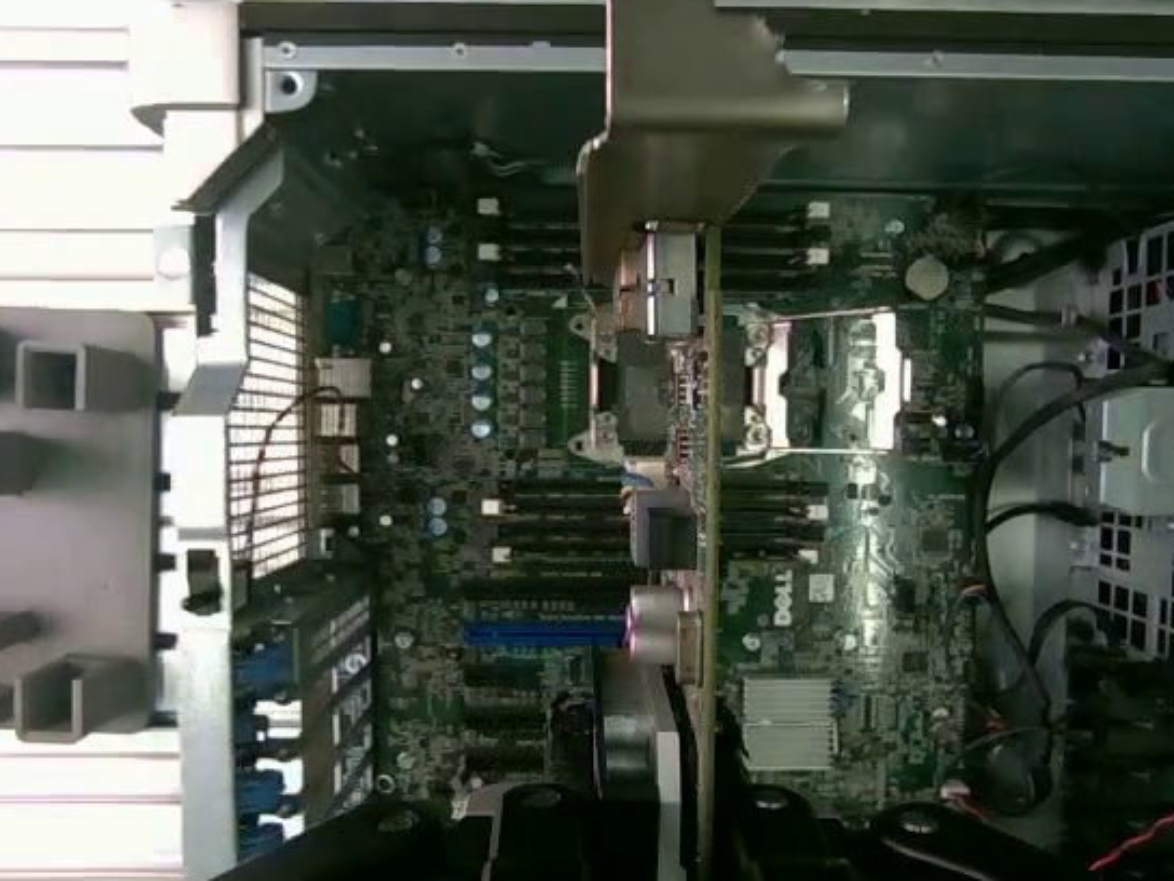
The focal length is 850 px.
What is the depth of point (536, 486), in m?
0.397
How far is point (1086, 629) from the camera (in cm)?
41.0
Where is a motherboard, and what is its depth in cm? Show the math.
Pixel: (508, 430)
Opposite edges: (322, 491), (965, 505)
Span in the image = √((965 - 322)² + (505 - 491)²) = 643 px
Real span ≈ 29.9 cm
Depth = focal length × real span / span in the image = 850 × 29.9 / 643 = 39.5 cm
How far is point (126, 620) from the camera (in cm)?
41.6
